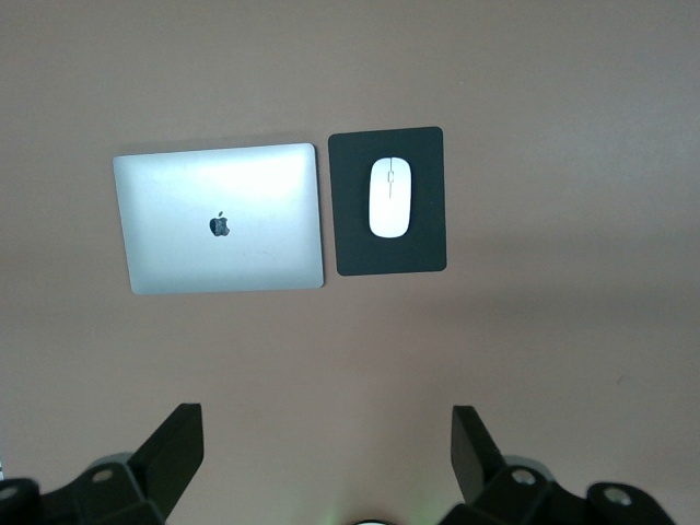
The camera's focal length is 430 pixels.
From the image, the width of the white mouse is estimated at 58 mm.
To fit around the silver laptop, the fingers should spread 211 mm.
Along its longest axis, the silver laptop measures 306 mm.
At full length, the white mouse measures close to 113 mm.
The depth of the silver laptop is 635 mm.
